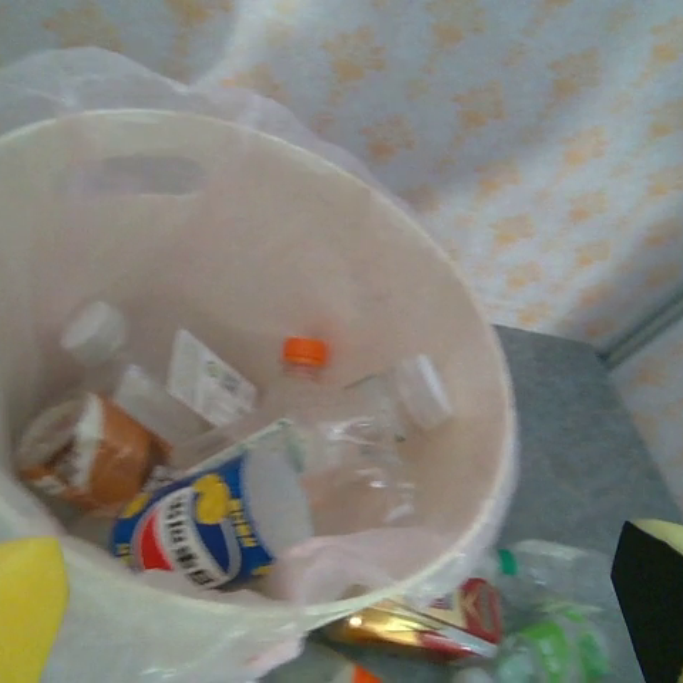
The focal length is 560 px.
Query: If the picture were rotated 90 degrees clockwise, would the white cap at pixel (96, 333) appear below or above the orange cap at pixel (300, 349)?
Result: Above.
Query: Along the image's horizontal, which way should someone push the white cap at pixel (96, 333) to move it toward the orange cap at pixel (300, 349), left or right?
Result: Right.
